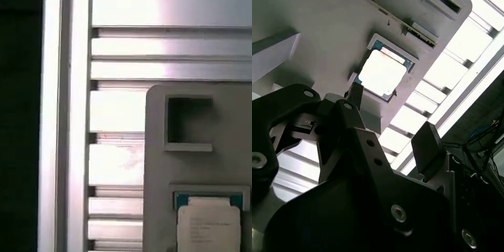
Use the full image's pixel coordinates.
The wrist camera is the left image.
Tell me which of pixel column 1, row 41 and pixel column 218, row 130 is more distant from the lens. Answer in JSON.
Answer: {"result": "pixel column 1, row 41"}
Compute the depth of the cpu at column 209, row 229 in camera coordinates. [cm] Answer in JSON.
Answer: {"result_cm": 23.5}
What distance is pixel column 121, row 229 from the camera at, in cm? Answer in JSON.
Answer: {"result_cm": 26.9}
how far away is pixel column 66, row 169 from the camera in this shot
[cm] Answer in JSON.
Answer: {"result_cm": 28.2}
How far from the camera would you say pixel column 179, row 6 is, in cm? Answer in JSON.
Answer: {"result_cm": 26.9}
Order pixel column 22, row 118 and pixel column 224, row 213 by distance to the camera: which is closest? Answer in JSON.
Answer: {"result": "pixel column 224, row 213"}
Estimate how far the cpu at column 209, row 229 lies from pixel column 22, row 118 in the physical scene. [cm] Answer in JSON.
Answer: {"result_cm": 101.7}
